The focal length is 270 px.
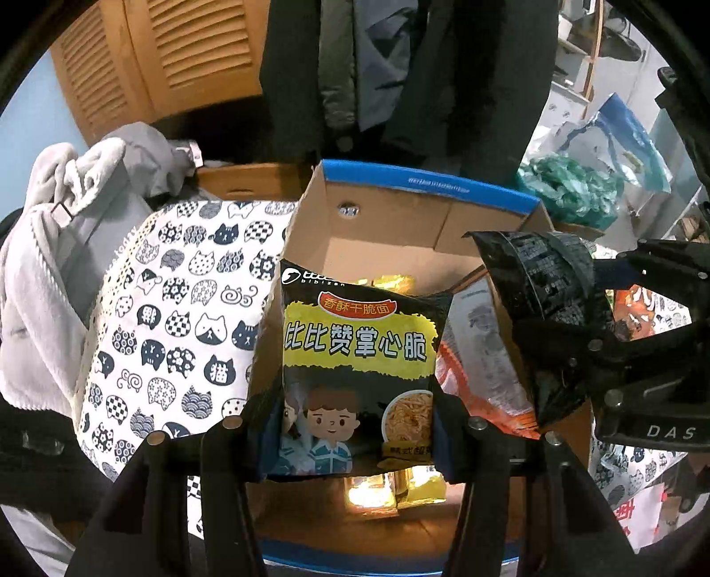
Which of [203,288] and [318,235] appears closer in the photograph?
[318,235]

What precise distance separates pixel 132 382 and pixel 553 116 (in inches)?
41.12

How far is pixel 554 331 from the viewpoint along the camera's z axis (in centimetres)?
9.2

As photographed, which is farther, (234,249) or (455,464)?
(234,249)

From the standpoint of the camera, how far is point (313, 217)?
0.780 feet

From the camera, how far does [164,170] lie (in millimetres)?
467

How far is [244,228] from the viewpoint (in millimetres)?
331

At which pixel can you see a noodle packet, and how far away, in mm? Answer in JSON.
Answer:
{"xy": [360, 373], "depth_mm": 92}

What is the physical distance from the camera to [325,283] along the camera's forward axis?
11.6 centimetres

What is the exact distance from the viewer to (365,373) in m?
0.092

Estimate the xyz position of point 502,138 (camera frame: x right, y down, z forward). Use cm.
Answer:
(24.2, -26.0, 33.6)

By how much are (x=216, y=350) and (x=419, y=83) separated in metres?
0.549

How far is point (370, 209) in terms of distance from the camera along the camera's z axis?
0.275 metres

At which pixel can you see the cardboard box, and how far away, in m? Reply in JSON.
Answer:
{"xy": [426, 189], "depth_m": 0.236}

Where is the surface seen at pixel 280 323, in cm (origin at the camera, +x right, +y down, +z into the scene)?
(-4.8, 1.6, 17.3)

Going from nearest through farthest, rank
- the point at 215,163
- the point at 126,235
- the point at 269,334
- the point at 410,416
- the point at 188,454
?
1. the point at 188,454
2. the point at 410,416
3. the point at 269,334
4. the point at 126,235
5. the point at 215,163

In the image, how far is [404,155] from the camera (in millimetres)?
522

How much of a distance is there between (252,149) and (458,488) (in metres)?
0.850

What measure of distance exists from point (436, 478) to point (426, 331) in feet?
0.520
